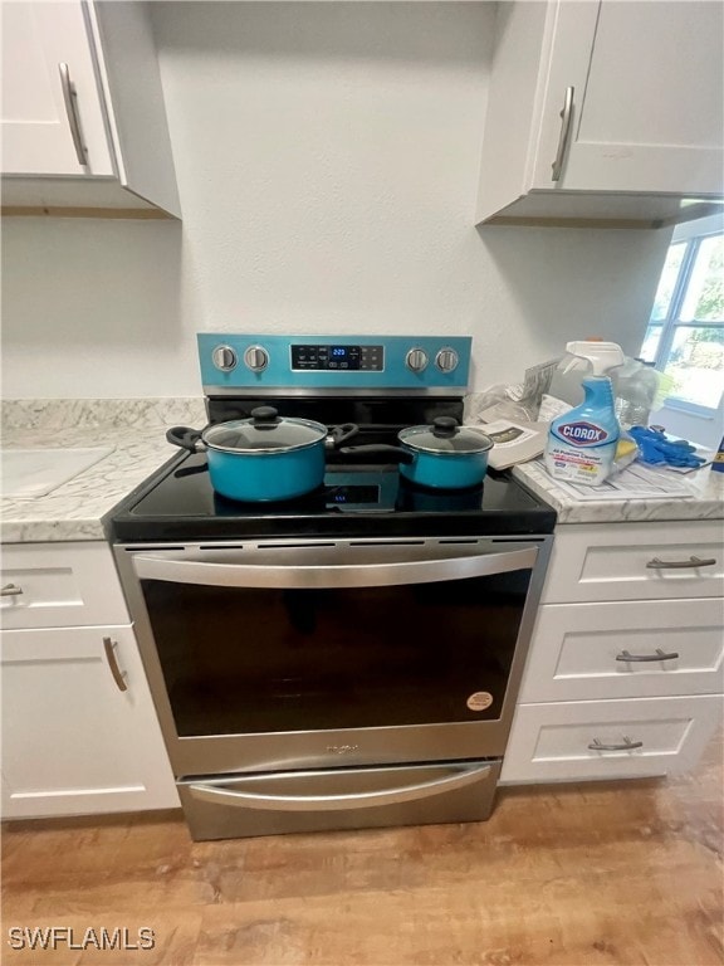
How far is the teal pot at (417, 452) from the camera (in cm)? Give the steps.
Opposite edges: (338, 452), (492, 443)
Real span ≈ 30.9 cm
Span in pixels = √((492 − 338)² + (452 − 443)²) = 154 px
Focal length ≈ 390 px
Distance = focal length × real span / span in pixels = 390 × 30.9 / 154 = 78.3 cm
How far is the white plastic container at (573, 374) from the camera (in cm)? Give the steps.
Opposite edges: (585, 339), (549, 422)
Real span ≈ 26.5 cm
Span in pixels = √((585 − 549)² + (422 − 339)²) = 90 px
Distance = focal length × real span / span in pixels = 390 × 26.5 / 90 = 114.8 cm
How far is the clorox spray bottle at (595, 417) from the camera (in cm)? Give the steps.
Opposite edges: (604, 341), (574, 484)
Real span ≈ 28.7 cm
Span in pixels = √((604 − 574)² + (484 − 341)²) = 146 px
Distance = focal length × real span / span in pixels = 390 × 28.7 / 146 = 76.7 cm
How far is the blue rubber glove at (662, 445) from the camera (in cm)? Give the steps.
Opposite edges: (629, 435), (704, 458)
Real span ≈ 17.9 cm
Span in pixels = √((704 − 629)² + (458 − 435)²) = 78 px
Distance = focal length × real span / span in pixels = 390 × 17.9 / 78 = 89.5 cm
